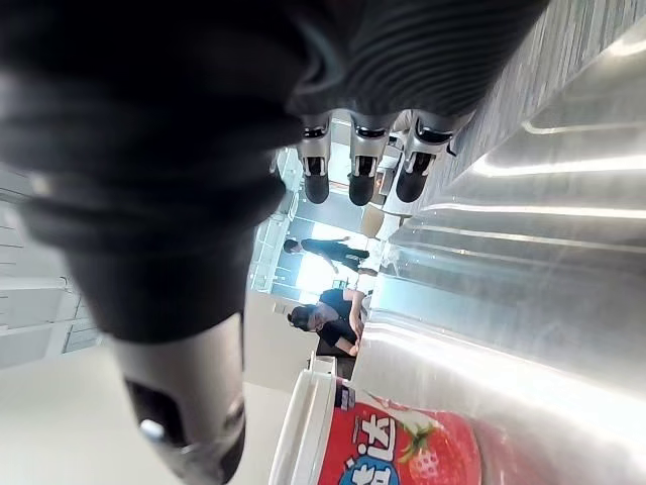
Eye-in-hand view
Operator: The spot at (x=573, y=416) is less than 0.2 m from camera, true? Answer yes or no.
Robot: yes
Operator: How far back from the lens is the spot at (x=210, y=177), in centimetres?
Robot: 5 cm
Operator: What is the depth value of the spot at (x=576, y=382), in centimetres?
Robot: 11 cm
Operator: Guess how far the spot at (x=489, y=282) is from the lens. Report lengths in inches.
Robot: 8 in
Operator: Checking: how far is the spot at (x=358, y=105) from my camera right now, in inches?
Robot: 4 in
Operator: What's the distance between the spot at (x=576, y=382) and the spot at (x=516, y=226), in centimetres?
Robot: 10 cm
